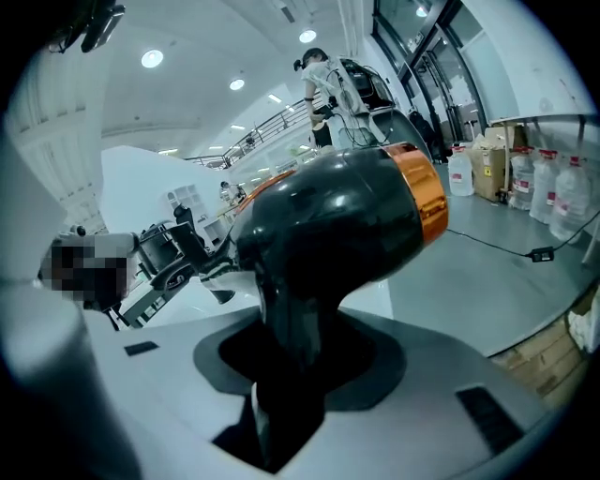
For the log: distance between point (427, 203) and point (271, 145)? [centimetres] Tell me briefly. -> Close to 638.5 cm.
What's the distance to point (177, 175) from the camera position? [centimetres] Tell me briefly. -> Close to 307.4 cm.
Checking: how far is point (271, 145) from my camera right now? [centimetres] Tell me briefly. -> About 512.5 cm.
